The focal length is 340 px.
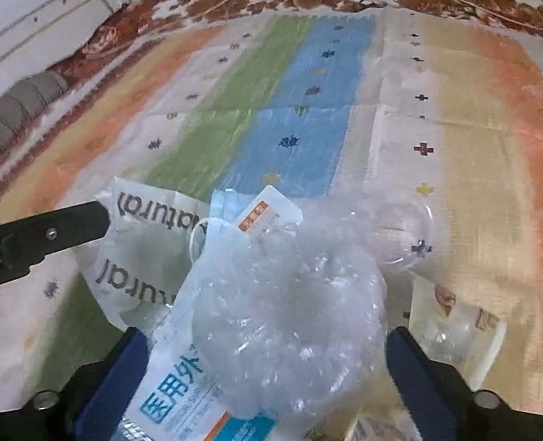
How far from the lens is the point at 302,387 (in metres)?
0.138

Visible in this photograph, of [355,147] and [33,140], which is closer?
[355,147]

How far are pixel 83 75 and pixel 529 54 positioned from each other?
1.026m

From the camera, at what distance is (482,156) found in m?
0.295

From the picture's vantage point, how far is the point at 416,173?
11.68 inches

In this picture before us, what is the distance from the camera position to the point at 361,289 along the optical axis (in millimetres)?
146

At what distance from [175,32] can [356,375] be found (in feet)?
3.017

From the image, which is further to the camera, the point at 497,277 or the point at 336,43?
the point at 336,43

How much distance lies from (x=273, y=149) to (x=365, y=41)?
1.028 feet

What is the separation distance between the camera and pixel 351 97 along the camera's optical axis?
39.9 centimetres

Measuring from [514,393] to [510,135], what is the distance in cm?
28.0

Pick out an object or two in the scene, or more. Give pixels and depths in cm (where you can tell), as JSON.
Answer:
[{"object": "bedspread", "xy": [465, 124], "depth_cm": 33.0}, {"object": "crumpled clear bag", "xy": [286, 319]}, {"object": "rolled pillow", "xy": [7, 126], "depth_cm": 62.8}, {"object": "flat packet", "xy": [186, 414], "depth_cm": 16.5}, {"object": "printed bag", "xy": [136, 252], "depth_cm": 20.2}, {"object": "small wrapper", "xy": [460, 319], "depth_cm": 16.3}]

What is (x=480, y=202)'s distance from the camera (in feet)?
0.853

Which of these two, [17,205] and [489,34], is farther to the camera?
[489,34]

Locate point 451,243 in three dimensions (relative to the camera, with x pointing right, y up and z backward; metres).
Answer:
(0.142, -0.016, -0.243)

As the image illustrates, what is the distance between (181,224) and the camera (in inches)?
9.17

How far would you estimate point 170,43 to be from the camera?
736 millimetres

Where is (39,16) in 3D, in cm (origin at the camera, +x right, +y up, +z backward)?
(-79.9, 73.2, -83.4)
